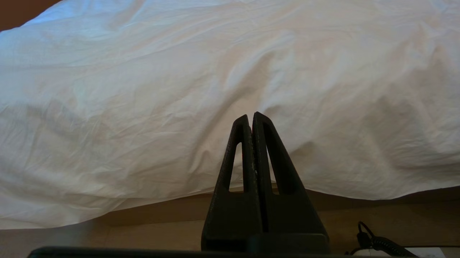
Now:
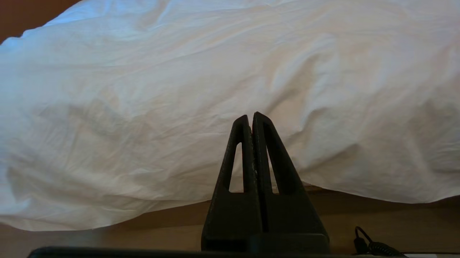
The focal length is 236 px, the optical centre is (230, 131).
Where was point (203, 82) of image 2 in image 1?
[159, 81]
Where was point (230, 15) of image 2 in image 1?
[199, 13]
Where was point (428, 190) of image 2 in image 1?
[390, 187]
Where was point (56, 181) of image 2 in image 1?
[18, 180]
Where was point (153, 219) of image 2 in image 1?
[136, 217]
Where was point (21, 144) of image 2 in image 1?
out of view
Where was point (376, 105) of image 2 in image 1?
[329, 102]
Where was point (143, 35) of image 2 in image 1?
[112, 35]
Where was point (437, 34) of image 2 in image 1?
[399, 30]
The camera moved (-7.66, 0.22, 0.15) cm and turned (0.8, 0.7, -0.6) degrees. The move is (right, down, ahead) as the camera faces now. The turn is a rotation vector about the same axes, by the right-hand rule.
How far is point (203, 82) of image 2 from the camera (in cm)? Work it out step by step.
In image 1: (159, 81)
Lens distortion: small
Without the rotation = (159, 81) rotated by (-0.8, -0.7, 0.6) degrees = (157, 83)
Shift in x = 157 − 203 = -46 px
Pixels from centre = 157 − 230 = -73 px
Depth = (focal length × move right − pixels from centre × move ahead) / shift = (236 × (-7.66) − (-73) × 0.15) / (-46) = (-1807.76 − (-10.95)) / (-46) = -1796.81 / (-46) = 39.1 cm
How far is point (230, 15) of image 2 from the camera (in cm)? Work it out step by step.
In image 1: (199, 13)
Lens distortion: small
Without the rotation = (199, 13) rotated by (-0.8, -0.7, 0.6) degrees = (197, 17)
Shift in x = 197 − 230 = -33 px
Pixels from centre = 197 − 230 = -33 px
Depth = (focal length × move right − pixels from centre × move ahead) / shift = (236 × (-7.66) − (-33) × 0.15) / (-33) = (-1807.76 − (-4.95)) / (-33) = -1802.81 / (-33) = 54.6 cm
